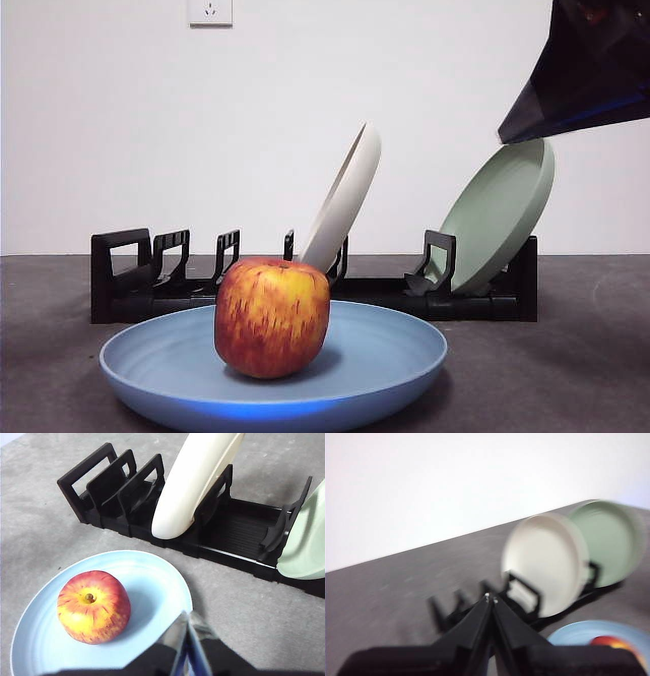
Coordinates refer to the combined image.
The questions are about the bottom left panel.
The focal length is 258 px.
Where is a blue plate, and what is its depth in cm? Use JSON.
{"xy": [154, 588], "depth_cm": 31.8}
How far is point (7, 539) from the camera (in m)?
0.426
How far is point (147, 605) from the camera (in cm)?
30.6
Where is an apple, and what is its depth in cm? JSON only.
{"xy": [93, 606], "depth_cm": 24.4}
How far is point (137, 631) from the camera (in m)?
0.288
